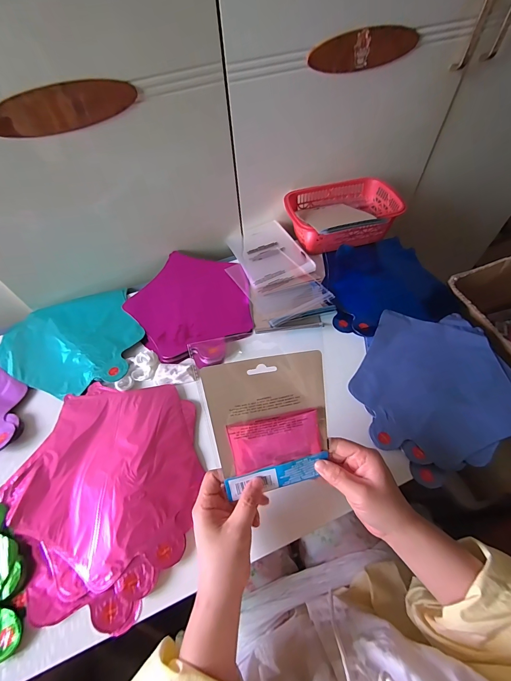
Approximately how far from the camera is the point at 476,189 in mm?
1136

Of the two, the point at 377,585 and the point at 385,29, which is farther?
the point at 385,29

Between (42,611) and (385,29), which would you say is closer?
(42,611)

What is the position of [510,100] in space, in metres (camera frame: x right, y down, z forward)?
(0.784, -0.737, 0.917)

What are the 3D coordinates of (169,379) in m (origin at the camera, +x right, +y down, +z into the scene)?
(-0.134, 0.060, 0.462)

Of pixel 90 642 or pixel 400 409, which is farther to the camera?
pixel 400 409

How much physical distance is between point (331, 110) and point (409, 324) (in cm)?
48.8

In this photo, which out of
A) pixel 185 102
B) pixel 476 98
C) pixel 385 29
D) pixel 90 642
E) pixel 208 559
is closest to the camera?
pixel 208 559

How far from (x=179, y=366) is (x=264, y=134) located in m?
0.515

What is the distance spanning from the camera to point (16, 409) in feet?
1.498

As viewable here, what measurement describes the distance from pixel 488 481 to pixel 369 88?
34.84 inches

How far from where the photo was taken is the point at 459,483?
29.36 inches

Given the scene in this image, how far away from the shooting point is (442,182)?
1197 millimetres

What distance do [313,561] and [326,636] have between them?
0.122 meters

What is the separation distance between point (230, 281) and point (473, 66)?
0.624 meters

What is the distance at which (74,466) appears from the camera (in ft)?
1.327

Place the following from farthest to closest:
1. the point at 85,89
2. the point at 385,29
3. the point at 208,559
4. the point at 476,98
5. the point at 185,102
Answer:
the point at 476,98
the point at 185,102
the point at 385,29
the point at 85,89
the point at 208,559

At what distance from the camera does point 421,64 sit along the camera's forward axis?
1.850 ft

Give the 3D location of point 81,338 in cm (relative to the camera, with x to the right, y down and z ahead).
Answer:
(-30.5, -0.4, 52.4)

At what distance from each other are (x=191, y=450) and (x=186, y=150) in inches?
23.99

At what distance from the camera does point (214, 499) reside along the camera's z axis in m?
0.308

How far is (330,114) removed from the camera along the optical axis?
0.634 metres

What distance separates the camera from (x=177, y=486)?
382mm
